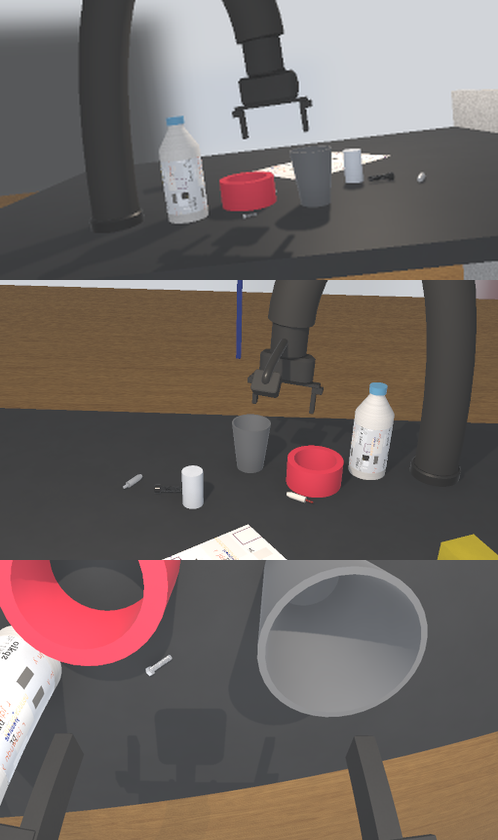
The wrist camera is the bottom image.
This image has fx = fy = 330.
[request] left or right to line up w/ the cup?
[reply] right
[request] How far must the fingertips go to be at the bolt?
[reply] roughly 13.7cm
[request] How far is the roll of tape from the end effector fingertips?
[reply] roughly 13.7cm
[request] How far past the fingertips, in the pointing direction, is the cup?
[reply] roughly 8.8cm
